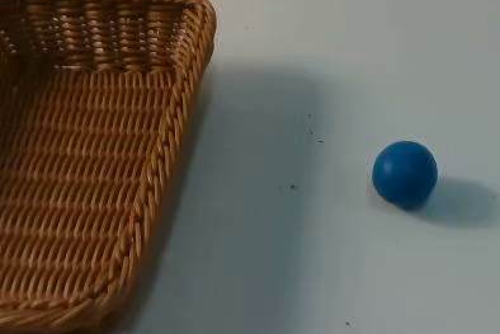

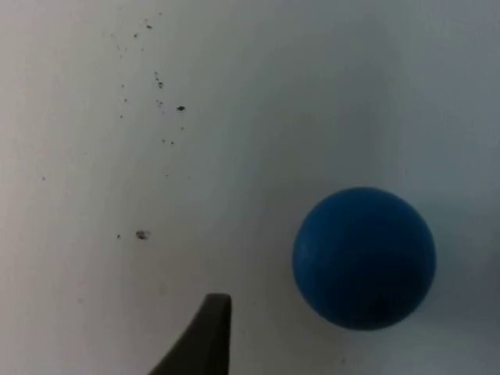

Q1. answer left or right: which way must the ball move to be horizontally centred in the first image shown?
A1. left

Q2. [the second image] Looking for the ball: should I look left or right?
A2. right

